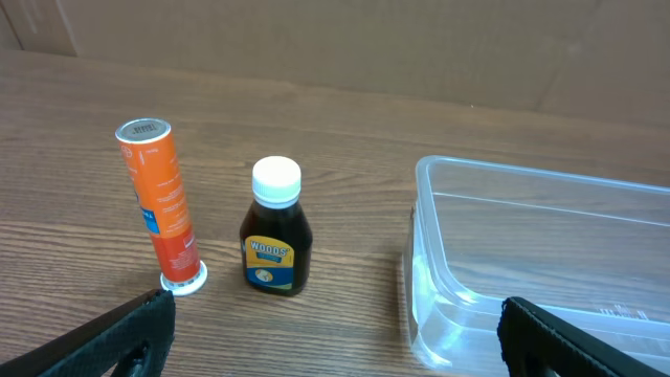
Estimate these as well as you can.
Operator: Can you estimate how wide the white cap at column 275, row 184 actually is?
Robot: ~2.8 cm
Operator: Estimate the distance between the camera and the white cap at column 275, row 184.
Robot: ~20.1 cm
